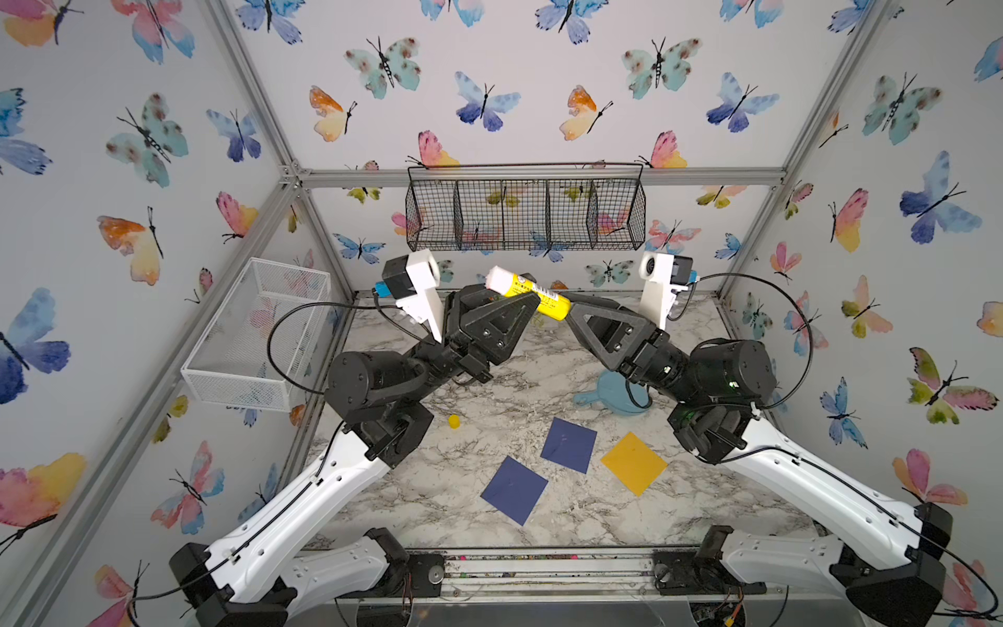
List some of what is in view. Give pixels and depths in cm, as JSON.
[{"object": "left navy envelope", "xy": [514, 488], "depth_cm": 86.8}]
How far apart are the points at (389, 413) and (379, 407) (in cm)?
1.3
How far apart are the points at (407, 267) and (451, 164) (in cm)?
68.2
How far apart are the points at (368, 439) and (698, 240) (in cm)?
103.5
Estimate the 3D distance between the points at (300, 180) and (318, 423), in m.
0.590
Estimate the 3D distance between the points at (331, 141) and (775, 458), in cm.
103.4
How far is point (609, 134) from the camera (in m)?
0.904
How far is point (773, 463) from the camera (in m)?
0.441
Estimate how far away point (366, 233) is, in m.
1.110
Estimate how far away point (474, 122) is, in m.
0.882
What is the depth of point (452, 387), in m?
1.030
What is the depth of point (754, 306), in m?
1.125
